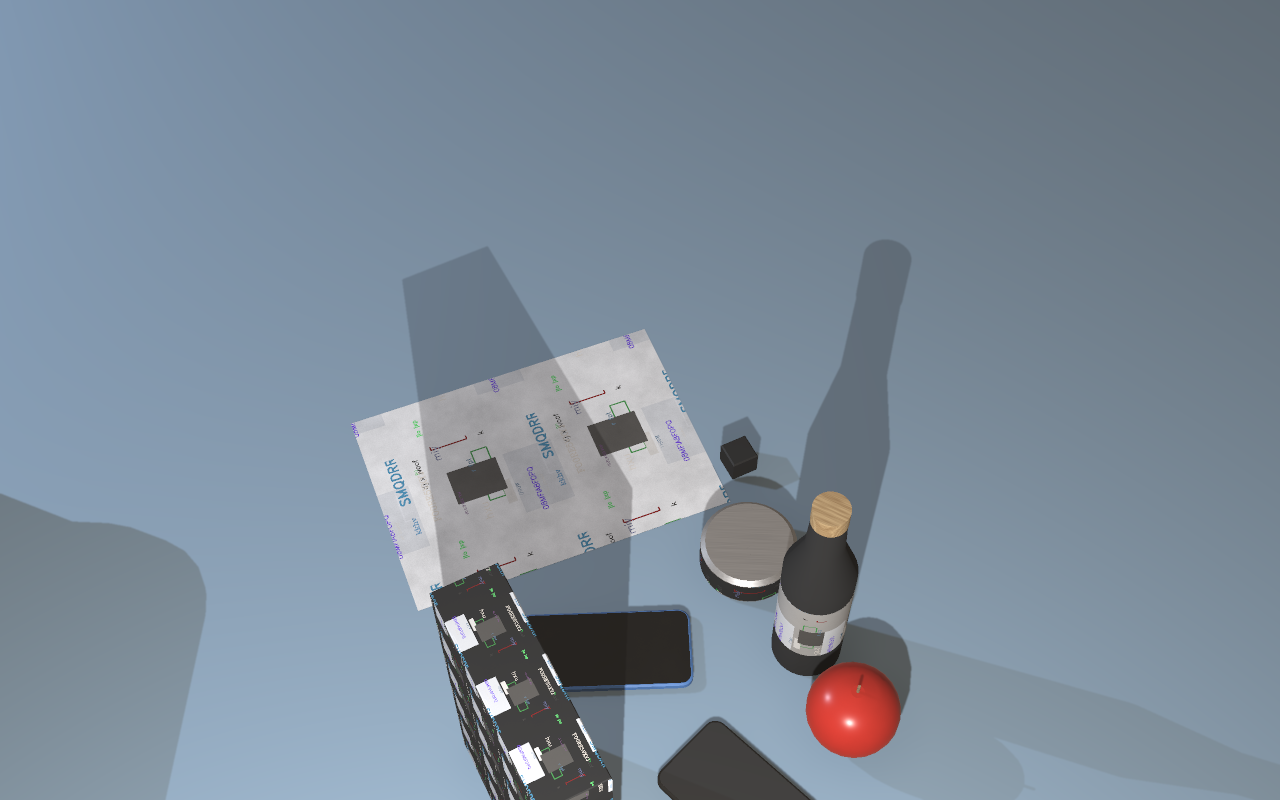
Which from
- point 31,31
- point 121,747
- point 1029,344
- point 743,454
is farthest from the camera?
point 31,31

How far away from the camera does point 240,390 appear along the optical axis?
5.107 ft

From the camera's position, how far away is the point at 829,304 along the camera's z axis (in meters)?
1.61

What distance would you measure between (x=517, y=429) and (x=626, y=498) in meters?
0.13

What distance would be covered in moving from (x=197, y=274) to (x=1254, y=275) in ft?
3.46

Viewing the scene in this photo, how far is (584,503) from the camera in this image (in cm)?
148.7

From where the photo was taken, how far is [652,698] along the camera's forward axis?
138.0cm

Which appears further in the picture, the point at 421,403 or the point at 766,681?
the point at 421,403

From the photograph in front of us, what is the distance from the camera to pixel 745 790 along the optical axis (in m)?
1.33

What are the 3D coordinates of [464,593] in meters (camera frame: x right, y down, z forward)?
(-0.121, 0.134, 1.131)

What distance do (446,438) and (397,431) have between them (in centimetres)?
4.7

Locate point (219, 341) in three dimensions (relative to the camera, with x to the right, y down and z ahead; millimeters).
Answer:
(-408, -57, 1589)

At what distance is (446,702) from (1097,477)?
24.55 inches

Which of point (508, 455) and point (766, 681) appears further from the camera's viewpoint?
point (508, 455)

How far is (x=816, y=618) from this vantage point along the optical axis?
1.30 metres

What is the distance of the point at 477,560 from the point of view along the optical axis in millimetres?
1454

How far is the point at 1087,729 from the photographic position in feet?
4.48

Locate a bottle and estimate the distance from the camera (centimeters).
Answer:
(816, 590), 127.1 centimeters
